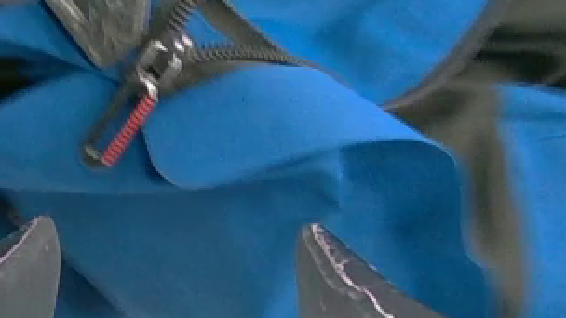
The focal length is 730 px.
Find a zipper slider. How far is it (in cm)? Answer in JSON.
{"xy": [161, 60], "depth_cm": 18.1}
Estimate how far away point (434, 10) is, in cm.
34.4
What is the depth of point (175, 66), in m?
0.186
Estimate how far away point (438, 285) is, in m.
0.236
